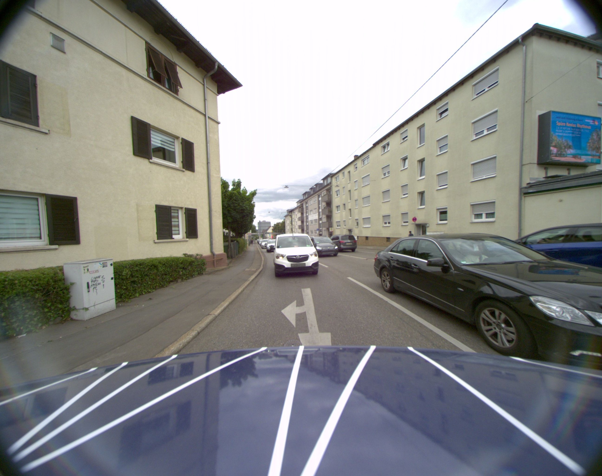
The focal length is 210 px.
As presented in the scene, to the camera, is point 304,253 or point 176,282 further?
point 304,253

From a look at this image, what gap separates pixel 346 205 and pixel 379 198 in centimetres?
954

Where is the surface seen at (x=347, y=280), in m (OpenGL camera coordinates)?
(1.63, -1.44, -7.65)

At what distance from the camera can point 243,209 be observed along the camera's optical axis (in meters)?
14.7

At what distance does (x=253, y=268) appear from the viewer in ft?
40.5

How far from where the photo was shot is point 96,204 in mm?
6257

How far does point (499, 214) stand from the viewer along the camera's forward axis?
13506 mm

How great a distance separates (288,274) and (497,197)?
1484 centimetres

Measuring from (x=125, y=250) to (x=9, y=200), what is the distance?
2.59 meters

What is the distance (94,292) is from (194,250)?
5.46 metres

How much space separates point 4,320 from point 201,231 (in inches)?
274

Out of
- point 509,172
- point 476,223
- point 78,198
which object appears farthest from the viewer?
point 476,223

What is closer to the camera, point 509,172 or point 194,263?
point 194,263

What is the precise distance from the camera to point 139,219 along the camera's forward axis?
7.32 meters

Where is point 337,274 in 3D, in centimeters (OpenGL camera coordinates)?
(149, -146, -900)

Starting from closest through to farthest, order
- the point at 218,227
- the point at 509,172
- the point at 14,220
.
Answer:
1. the point at 14,220
2. the point at 218,227
3. the point at 509,172

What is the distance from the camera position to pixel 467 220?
51.2 ft

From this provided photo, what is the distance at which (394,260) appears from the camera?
5082mm

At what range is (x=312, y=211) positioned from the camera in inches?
2285

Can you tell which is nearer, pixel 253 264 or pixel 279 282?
pixel 279 282

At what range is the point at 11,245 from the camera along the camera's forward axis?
5.03m

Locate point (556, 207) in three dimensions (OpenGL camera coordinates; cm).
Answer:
(1319, 172, -1097)

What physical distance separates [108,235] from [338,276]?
7936mm
